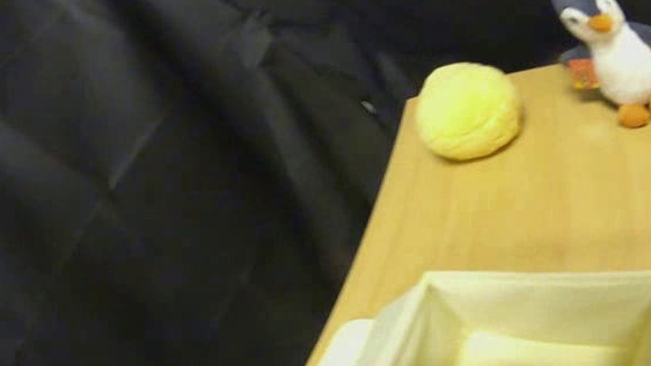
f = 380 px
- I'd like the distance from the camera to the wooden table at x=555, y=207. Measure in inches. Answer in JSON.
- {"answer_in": 16.4}
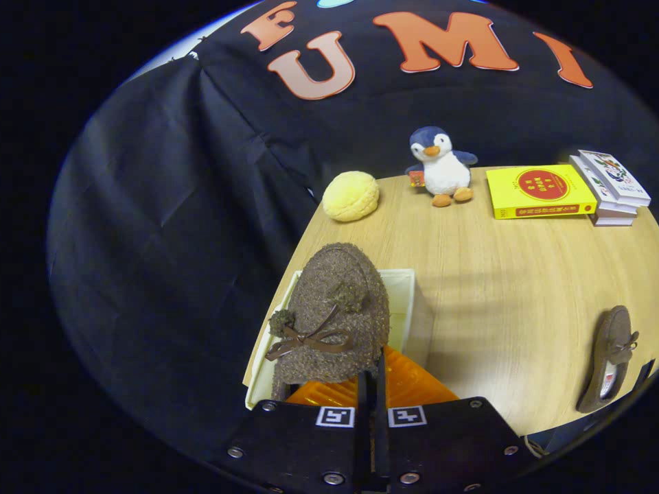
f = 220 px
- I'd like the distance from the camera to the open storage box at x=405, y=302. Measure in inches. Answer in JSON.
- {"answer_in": 9.0}
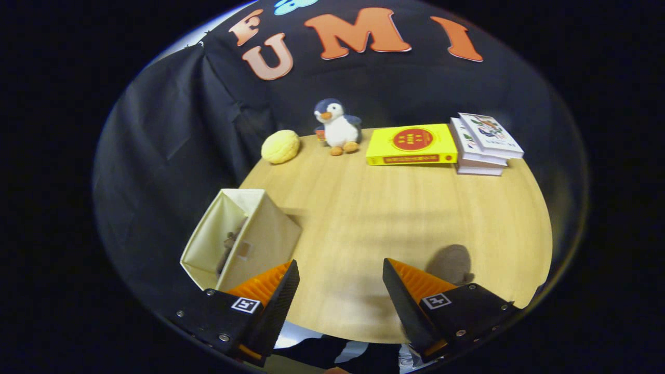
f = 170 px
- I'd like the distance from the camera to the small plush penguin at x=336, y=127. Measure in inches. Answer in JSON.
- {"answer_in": 21.1}
